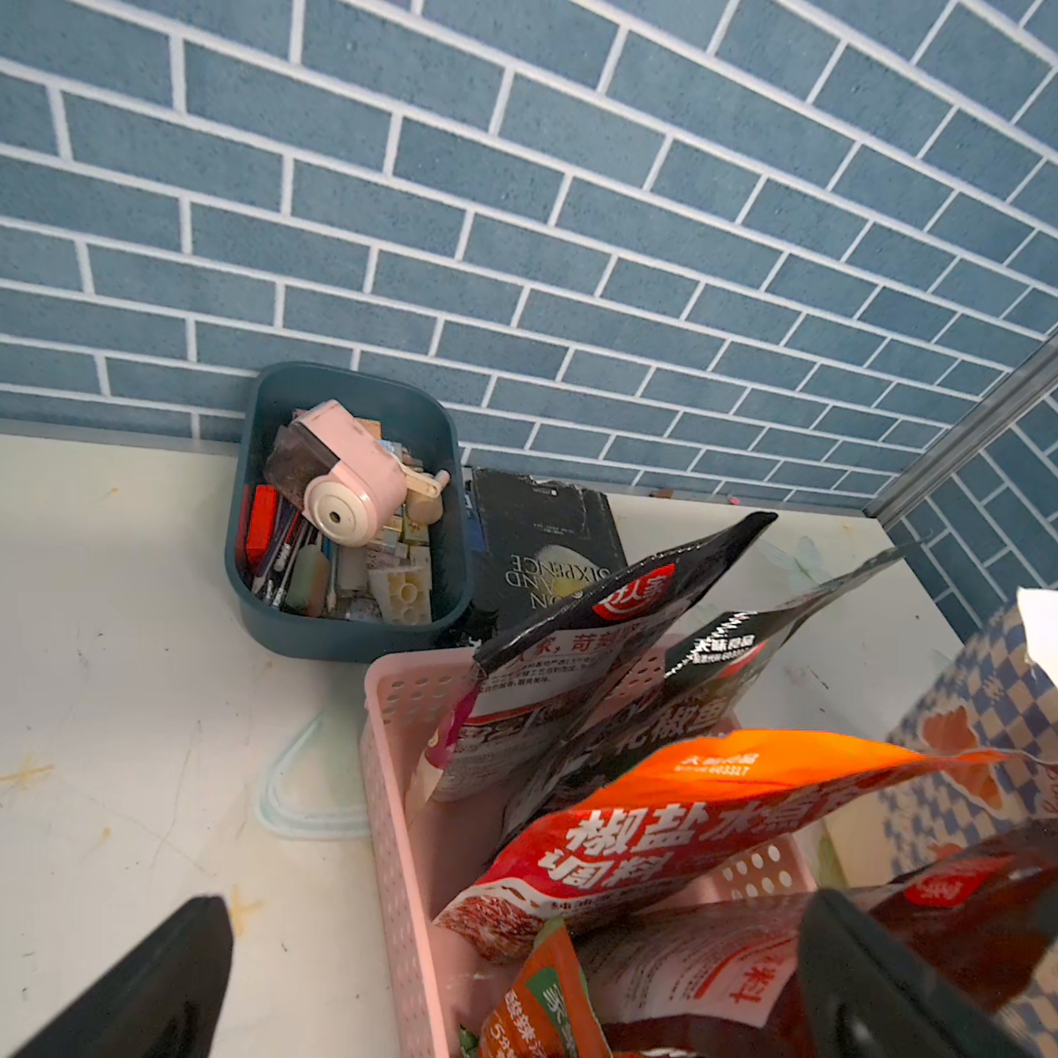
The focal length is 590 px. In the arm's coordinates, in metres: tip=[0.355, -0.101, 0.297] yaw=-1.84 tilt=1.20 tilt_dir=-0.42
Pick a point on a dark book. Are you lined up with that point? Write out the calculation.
Dark book: pixel (545, 550)
Going straight down, the gripper lands at: (308, 1044)
Error right in the picture: about 0.132 m
Error up in the picture: about 0.331 m
Picture right, in the arm's axes = (cos(yaw), sin(yaw)) = (cos(-1.84), sin(-1.84)) = (-0.266, -0.964)
Picture up, in the arm's axes = (-sin(yaw), cos(yaw)) = (0.964, -0.266)
Move = error right * picture right + error up * picture up = 0.132 * (-0.266, -0.964) + 0.331 * (0.964, -0.266) = (0.284, -0.215) m
New position = tip + move = (0.355, -0.101) + (0.284, -0.215) = (0.639, -0.316) m
Length of the move = sqrt(0.284^2 + (-0.215)^2) = 0.356 m
Lined up (within 0.02 m)? 0.356 >= 0.02, so no
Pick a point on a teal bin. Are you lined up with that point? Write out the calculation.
Teal bin: pixel (345, 631)
Going straight down, the gripper lands at: (308, 1044)
Error right in the picture: about -0.025 m (measured in the arm's xy plane; from this camera angle, the point appears right of the landing spot)
Error up in the picture: about 0.200 m
Picture right, in the arm's axes = (cos(yaw), sin(yaw)) = (cos(-1.84), sin(-1.84)) = (-0.266, -0.964)
Picture up, in the arm's axes = (-sin(yaw), cos(yaw)) = (0.964, -0.266)
Move = error right * picture right + error up * picture up = -0.025 * (-0.266, -0.964) + 0.200 * (0.964, -0.266) = (0.199, -0.029) m
New position = tip + move = (0.355, -0.101) + (0.199, -0.029) = (0.554, -0.130) m
Length of the move = sqrt(0.199^2 + (-0.029)^2) = 0.201 m
Lined up (within 0.02 m)? 0.201 >= 0.02, so no
